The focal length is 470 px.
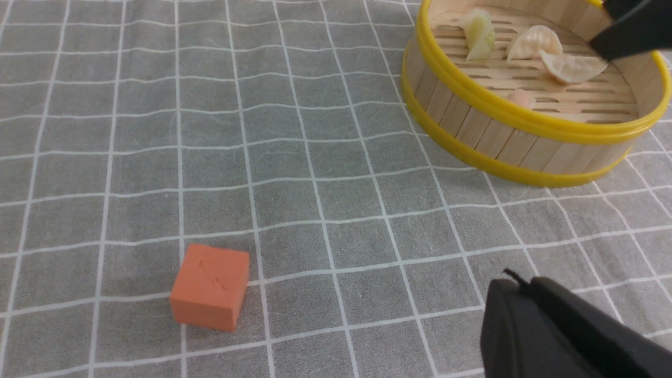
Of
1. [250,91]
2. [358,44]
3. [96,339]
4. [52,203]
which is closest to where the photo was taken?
[96,339]

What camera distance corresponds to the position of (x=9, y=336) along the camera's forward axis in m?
0.269

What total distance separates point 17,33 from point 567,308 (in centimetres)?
48.4

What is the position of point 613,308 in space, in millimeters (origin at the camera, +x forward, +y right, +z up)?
(351, 202, -83)

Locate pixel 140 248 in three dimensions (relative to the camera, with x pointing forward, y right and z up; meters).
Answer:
(0.315, -0.131, -0.035)

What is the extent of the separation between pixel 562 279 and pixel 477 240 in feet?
0.224

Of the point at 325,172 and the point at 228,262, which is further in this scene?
the point at 325,172

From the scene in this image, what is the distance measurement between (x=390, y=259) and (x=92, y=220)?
8.07 inches

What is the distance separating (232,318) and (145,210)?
11.0cm

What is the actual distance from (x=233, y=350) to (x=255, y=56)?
272mm

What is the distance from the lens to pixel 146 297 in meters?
0.296

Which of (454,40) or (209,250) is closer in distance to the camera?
(209,250)

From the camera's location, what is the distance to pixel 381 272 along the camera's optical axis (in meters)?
0.332

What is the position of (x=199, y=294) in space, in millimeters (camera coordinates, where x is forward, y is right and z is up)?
(264, -78, -55)

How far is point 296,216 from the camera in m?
0.344

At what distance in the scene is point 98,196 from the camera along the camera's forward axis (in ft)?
1.085

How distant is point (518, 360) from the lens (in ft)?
0.281

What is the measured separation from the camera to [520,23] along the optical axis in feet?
1.617

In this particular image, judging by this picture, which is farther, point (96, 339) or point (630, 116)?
point (630, 116)

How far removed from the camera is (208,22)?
457 mm

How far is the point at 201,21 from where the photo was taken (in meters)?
0.456

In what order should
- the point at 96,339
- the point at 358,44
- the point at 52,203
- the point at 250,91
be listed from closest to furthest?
the point at 96,339 → the point at 52,203 → the point at 250,91 → the point at 358,44

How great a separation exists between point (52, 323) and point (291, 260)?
0.145 m
